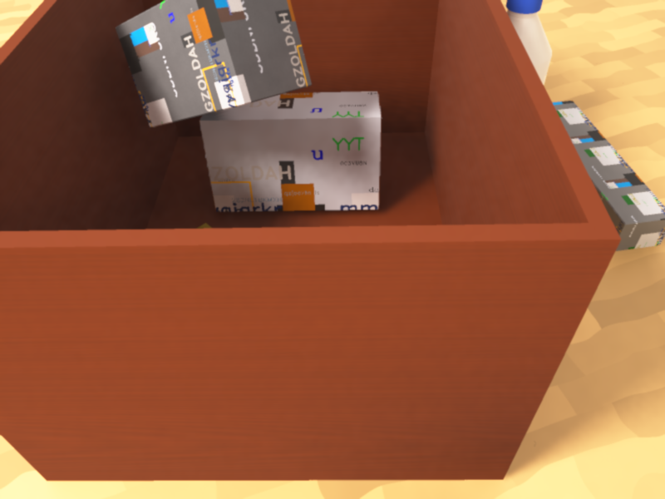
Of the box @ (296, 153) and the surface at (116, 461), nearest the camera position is the surface at (116, 461).
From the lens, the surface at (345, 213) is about 0.537 m away.
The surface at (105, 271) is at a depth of 0.215 m.
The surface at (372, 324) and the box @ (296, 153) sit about 0.283 m from each other.
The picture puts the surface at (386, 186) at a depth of 0.563 m.
